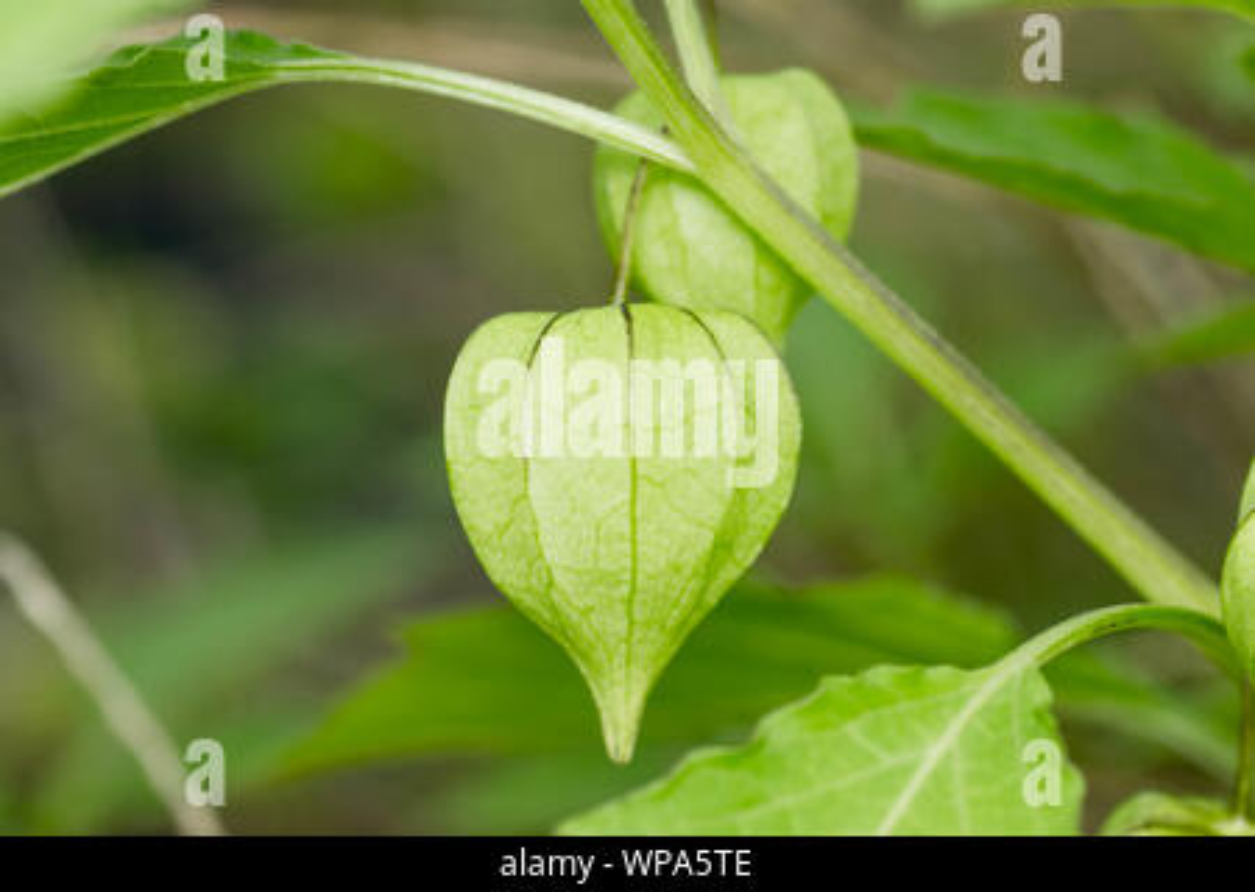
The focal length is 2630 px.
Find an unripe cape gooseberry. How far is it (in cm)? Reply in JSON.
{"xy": [617, 478], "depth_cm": 20.1}
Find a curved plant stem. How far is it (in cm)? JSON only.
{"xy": [495, 101], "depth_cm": 20.4}
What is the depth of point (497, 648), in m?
0.294
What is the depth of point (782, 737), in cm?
20.0
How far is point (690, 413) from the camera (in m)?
0.204
